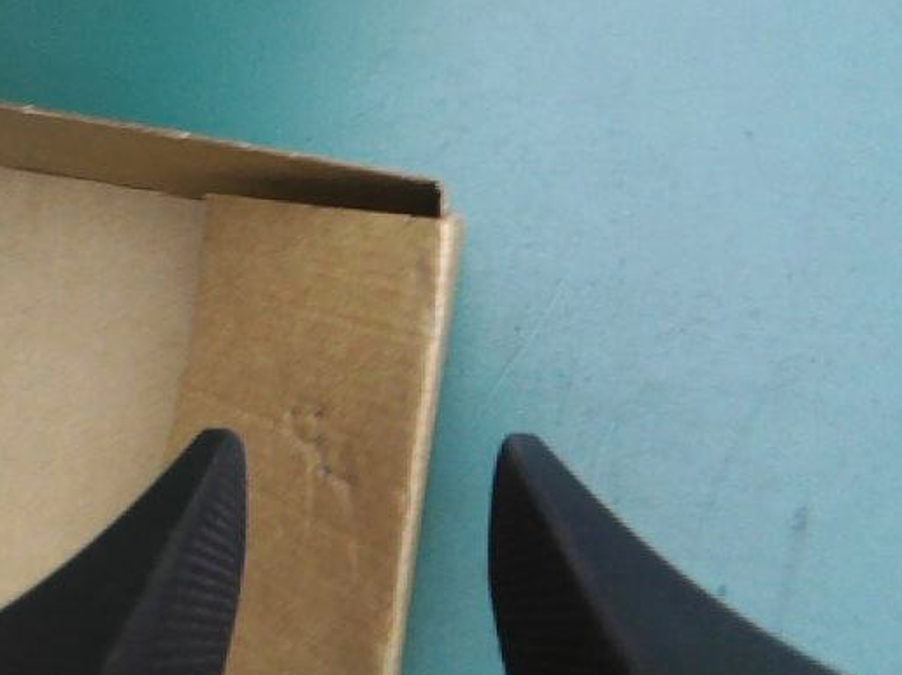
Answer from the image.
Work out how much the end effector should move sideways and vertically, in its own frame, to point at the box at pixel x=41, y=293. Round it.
13 cm to the left, 6 cm down.

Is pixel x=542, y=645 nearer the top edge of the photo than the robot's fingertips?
No.

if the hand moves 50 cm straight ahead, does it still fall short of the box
No.

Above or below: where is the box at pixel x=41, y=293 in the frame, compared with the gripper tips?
Above.

